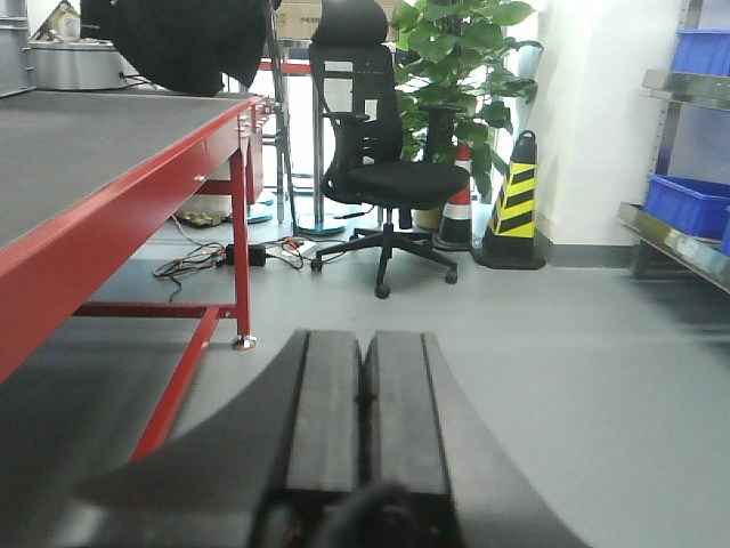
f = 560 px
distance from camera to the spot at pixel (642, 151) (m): 2.4
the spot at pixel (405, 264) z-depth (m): 2.6
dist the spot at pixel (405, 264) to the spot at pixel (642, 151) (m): 1.1
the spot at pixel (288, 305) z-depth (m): 2.2
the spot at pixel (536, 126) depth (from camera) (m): 2.8
